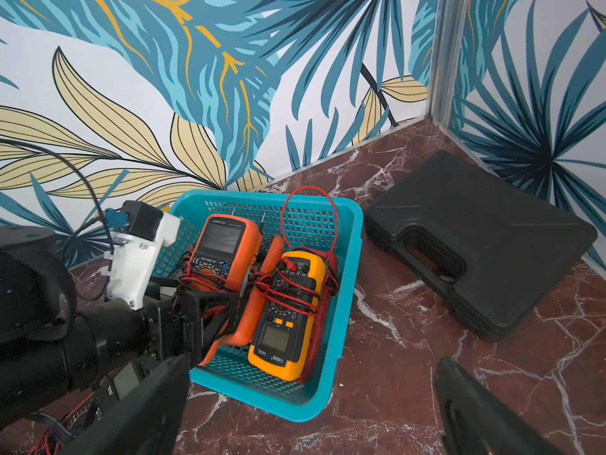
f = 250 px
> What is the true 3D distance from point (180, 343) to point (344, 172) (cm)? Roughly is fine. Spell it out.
forty-four centimetres
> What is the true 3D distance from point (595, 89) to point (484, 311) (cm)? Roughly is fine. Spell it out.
twenty-nine centimetres
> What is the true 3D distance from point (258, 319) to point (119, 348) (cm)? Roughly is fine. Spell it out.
eighteen centimetres
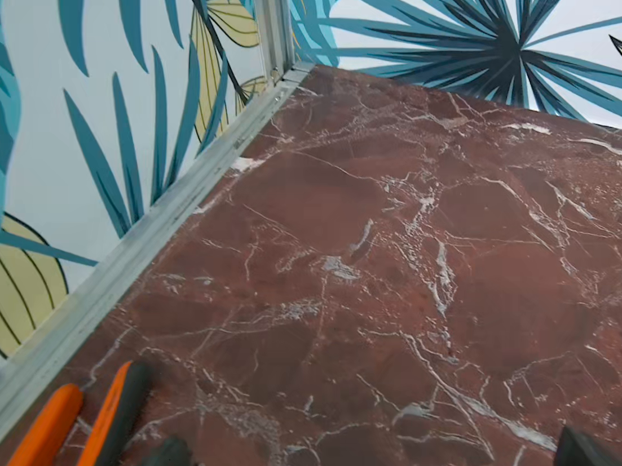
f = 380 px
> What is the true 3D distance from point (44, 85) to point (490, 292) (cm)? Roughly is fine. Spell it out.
thirty-six centimetres
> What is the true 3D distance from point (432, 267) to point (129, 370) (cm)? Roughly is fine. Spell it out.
twenty-one centimetres
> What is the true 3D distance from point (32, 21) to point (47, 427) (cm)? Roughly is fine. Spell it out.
twenty-four centimetres
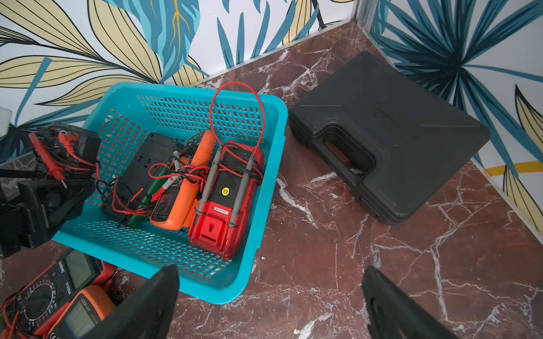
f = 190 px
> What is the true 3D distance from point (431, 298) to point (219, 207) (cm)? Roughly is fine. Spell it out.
thirty-two centimetres
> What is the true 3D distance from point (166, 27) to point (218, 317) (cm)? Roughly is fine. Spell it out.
fifty-two centimetres
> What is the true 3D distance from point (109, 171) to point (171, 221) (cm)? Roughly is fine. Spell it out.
twenty centimetres
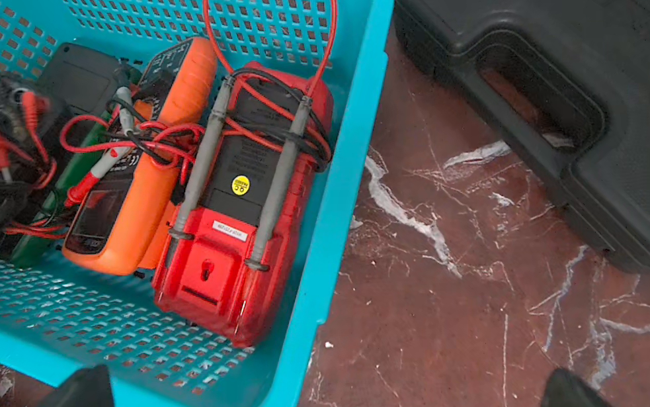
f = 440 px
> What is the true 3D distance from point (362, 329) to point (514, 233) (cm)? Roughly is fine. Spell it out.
twelve centimetres
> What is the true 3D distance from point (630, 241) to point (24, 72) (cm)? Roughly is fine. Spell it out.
forty-eight centimetres
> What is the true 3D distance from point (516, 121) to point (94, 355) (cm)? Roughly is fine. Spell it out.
twenty-eight centimetres
